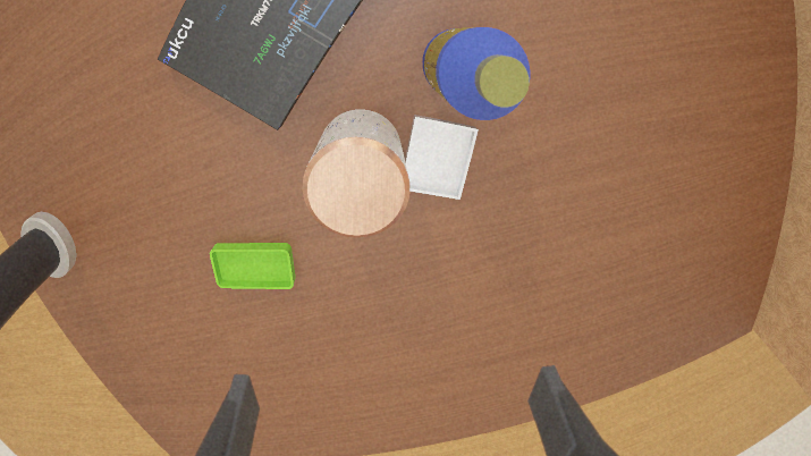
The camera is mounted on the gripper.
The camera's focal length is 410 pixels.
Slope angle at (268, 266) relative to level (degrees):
0 degrees
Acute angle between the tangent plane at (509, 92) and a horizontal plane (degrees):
0 degrees
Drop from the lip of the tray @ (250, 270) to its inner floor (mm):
11 mm
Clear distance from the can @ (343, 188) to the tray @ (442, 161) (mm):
5 mm
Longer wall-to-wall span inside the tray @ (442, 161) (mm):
65 mm
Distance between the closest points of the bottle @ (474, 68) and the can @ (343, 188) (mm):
49 mm
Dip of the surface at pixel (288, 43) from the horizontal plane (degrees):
0 degrees
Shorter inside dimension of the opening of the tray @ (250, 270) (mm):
44 mm
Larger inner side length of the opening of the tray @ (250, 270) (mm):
83 mm
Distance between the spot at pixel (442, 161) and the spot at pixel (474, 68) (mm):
152 mm
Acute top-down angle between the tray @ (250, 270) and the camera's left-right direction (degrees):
1 degree
